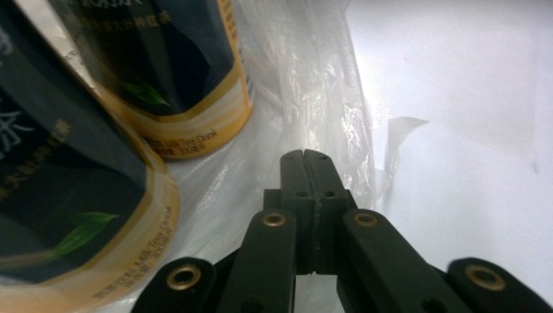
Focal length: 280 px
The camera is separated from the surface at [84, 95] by 6.4 centimetres.
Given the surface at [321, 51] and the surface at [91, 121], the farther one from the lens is the surface at [321, 51].
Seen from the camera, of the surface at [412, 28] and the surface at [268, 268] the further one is the surface at [412, 28].
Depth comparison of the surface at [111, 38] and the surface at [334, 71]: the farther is the surface at [334, 71].
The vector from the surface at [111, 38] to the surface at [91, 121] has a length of 2.4 centimetres.
